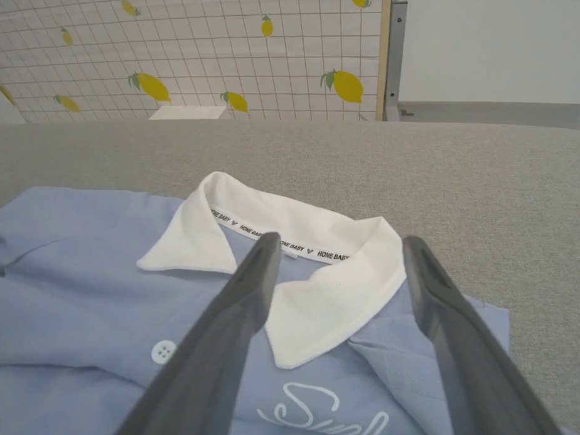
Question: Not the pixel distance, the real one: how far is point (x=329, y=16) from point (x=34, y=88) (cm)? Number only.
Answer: 99.0

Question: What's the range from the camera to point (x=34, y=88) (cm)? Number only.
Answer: 108.2

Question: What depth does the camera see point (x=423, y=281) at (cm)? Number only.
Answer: 8.1

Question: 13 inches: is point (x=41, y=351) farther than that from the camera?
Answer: No

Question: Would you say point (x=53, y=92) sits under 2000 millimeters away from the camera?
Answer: Yes

